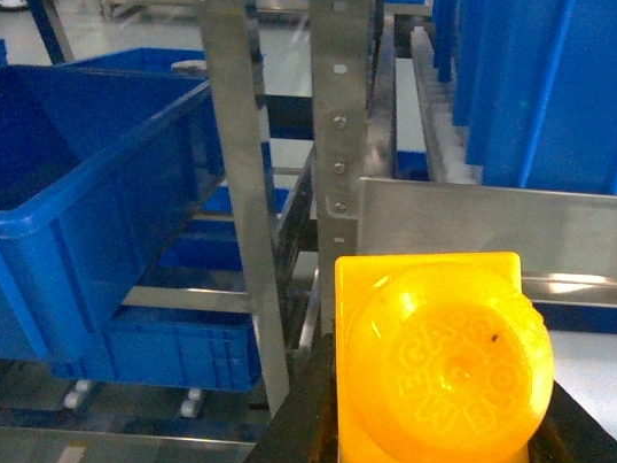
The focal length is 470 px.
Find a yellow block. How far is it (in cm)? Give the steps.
Pixel: (448, 342)
Endpoints: (337, 385), (553, 382)
Size in the image = sqrt((553 - 337)^2 + (385 - 382)^2) = 216 px
Actual size: about 3.2 cm
Depth = focal length * actual size / size in the image = 470 * 3.2 / 216 = 7.0 cm
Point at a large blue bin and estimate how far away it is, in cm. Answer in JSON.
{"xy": [88, 192], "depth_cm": 43.0}
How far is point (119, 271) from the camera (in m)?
0.510
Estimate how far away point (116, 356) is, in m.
0.848
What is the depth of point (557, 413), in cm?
6.8
